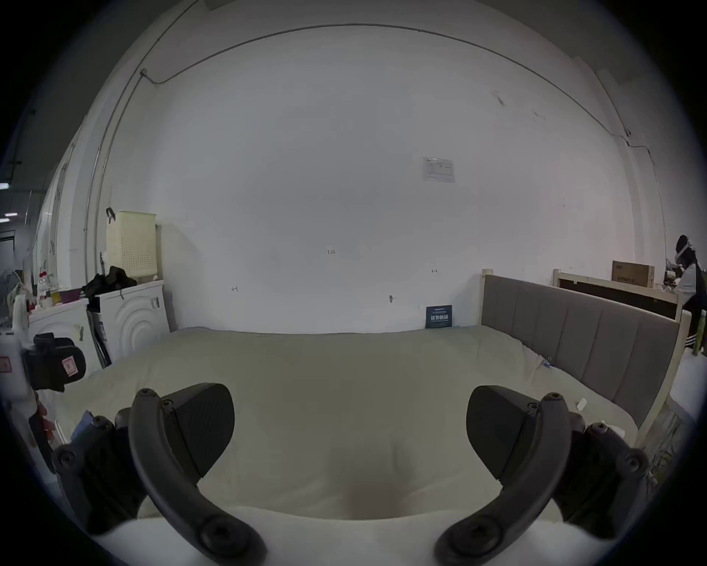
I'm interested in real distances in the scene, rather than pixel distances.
How far from pixel column 494, row 181 is pixel column 480, row 353? No need to be exact.
1158 mm
From the camera, how far is pixel column 191, row 165? No need to be exact.
1079 mm
Estimate how far pixel column 301, row 186 lies from pixel column 341, row 108 in the physical scene. No need to be exact.
623 mm
I want to know how far pixel column 191, row 165 is from pixel column 244, row 157. No need to be exact.
493 mm
What distance is pixel column 244, row 157 from the camera at? No need to be exact.
1090 mm
distance camera pixel column 483, row 233
No need to be exact.
1176 mm
Pixel column 480, row 353 vs pixel column 494, row 181: is the first one farther from the camera? Reply YES or NO.
NO
